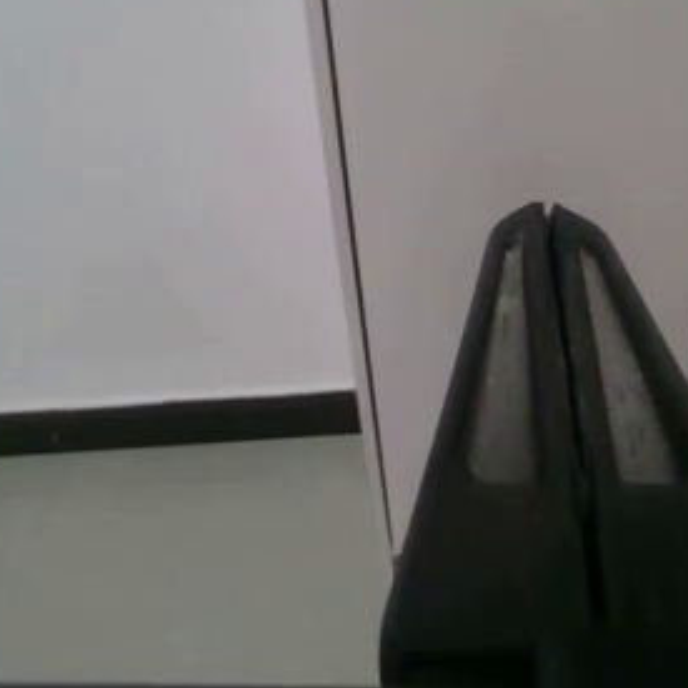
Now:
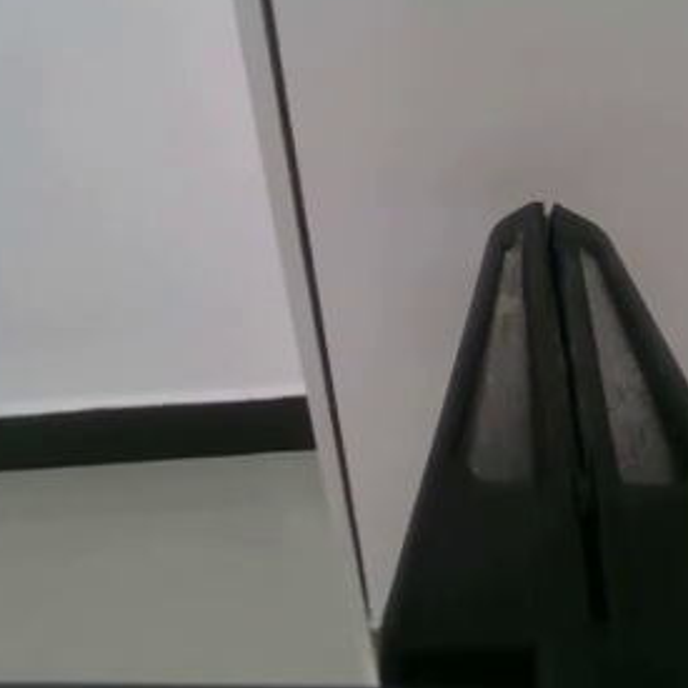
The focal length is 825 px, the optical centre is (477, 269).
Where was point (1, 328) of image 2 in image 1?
[110, 339]
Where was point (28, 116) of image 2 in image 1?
[146, 186]
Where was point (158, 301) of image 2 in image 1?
[231, 319]
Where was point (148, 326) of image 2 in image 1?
[222, 337]
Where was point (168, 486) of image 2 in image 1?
[232, 462]
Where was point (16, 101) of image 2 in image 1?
[138, 175]
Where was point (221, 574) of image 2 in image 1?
[277, 527]
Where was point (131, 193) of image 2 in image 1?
[217, 240]
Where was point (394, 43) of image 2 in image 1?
[430, 190]
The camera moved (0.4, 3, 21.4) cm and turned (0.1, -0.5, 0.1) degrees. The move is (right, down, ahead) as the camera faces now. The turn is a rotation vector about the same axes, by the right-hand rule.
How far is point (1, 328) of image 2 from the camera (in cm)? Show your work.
Match in image 1: (110, 339)
Lens distortion: small
With the camera's turn undone = (110, 339) rotated by (-0.1, 0.5, -0.1) degrees = (119, 341)
Shift in x = 119 - 1 = 118 px
Pixels from centre = 119 - 477 = -358 px
Depth = (focal length * move right - pixels from centre * move ahead) / shift = (825 * 0.4 - (-358) * 21.4) / 118 = (330 - (-7661.2)) / 118 = 7991.2 / 118 = 67.7 cm
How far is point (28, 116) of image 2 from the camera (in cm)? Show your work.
Match in image 1: (146, 186)
Lens distortion: small
With the camera's turn undone = (146, 186) rotated by (-0.1, 0.5, -0.1) degrees = (154, 188)
Shift in x = 154 - 28 = 126 px
Pixels from centre = 154 - 477 = -323 px
Depth = (focal length * move right - pixels from centre * move ahead) / shift = (825 * 0.4 - (-323) * 21.4) / 126 = (330 - (-6912.2)) / 126 = 7242.2 / 126 = 57.5 cm
